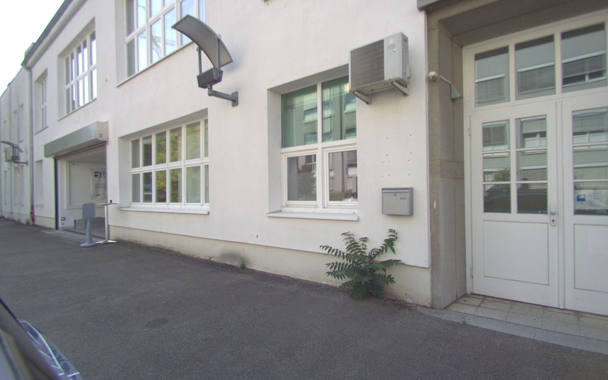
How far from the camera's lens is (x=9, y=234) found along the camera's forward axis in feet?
44.1

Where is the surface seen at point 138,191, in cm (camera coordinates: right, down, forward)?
(-529, 5, 1006)

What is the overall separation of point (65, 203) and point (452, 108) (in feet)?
54.3

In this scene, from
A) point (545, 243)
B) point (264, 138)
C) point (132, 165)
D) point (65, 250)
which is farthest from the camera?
point (132, 165)

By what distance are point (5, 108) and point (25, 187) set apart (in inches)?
334

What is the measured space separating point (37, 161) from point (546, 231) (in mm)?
21020

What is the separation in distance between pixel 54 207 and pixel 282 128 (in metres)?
14.0

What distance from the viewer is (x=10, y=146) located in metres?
20.3

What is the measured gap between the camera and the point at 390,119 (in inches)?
157

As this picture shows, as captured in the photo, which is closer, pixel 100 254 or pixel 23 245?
pixel 100 254

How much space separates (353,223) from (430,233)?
1.03 meters

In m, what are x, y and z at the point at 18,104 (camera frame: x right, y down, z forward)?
(-17.19, -5.01, 18.86)

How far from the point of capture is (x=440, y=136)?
146 inches

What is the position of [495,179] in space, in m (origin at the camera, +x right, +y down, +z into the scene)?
(2.40, -0.13, 4.02)

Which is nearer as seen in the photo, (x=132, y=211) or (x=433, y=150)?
(x=433, y=150)

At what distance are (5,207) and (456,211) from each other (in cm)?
2896

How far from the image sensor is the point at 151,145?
33.8 feet

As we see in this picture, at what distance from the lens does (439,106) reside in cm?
368

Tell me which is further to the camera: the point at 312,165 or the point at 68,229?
the point at 68,229

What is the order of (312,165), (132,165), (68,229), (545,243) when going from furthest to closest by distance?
(68,229), (132,165), (312,165), (545,243)

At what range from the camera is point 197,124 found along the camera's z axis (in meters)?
7.92

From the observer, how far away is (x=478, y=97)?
163 inches

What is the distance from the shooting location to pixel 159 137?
9.03 meters
